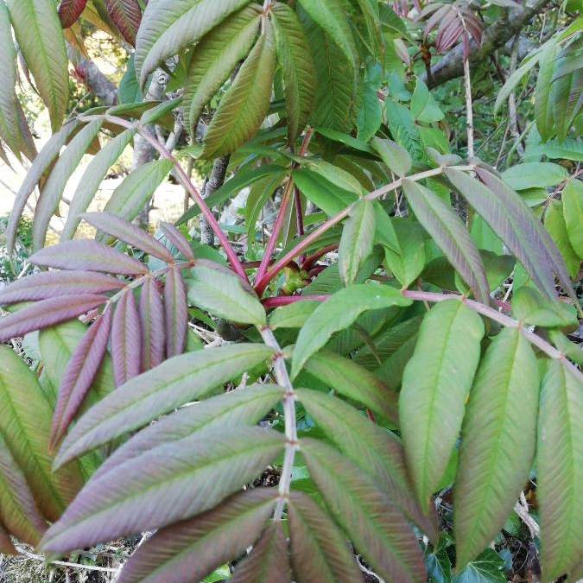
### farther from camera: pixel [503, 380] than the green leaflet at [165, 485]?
Yep.

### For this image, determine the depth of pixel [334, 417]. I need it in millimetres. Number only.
411

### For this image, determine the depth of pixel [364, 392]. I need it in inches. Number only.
17.2

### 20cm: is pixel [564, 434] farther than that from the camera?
Yep.

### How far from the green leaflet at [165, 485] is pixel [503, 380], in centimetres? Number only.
18.0

